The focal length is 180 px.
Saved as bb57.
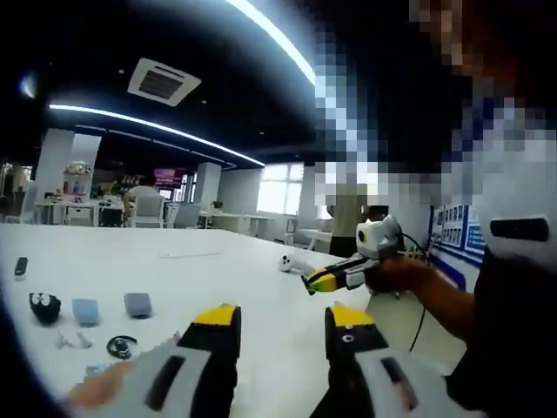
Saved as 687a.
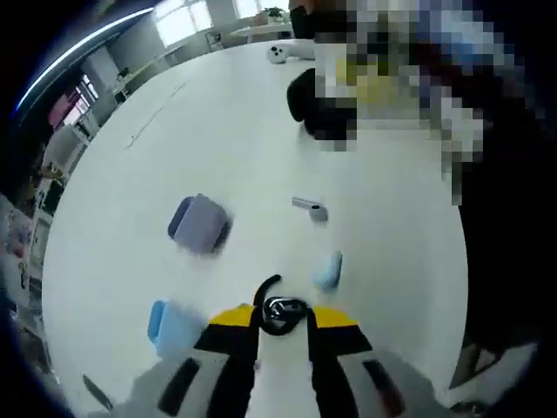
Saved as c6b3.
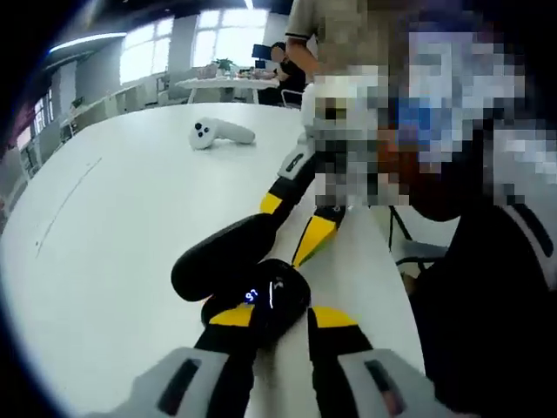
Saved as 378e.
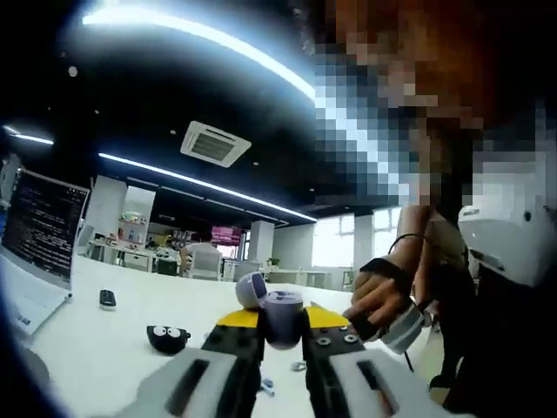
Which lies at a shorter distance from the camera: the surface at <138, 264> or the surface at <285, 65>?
the surface at <285, 65>
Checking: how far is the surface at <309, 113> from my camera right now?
2.04 m
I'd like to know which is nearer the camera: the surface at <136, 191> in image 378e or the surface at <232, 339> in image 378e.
the surface at <232, 339> in image 378e
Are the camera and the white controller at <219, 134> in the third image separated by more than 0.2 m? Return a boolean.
true
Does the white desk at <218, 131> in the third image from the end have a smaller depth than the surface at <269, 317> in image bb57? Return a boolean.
true
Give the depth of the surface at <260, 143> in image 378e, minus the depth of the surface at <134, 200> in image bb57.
0.85 m
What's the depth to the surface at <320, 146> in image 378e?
2.67 m
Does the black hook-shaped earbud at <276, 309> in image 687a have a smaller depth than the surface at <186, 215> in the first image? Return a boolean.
true
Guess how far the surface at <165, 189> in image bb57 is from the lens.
2.79 m
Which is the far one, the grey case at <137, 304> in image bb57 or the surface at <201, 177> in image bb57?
the surface at <201, 177> in image bb57
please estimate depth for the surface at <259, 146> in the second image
0.21 m
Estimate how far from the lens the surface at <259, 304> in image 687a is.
0.14 m
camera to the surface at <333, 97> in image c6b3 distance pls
0.11 m
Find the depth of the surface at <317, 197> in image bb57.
4.80 m
